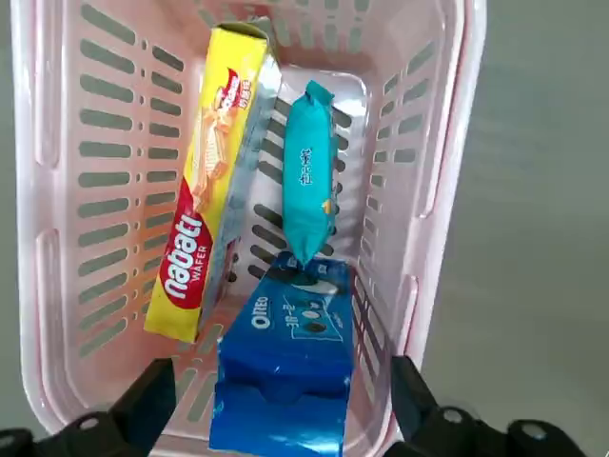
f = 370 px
- longest extent of the slim teal packet at (311, 186) (inches): 5.1
- deeper of the blue pouch and the yellow packet at (204, 234): yellow packet
- the slim teal packet at (311, 186) width estimate (inches): 1.4
- the slim teal packet at (311, 186) observed depth (inches): 10.5
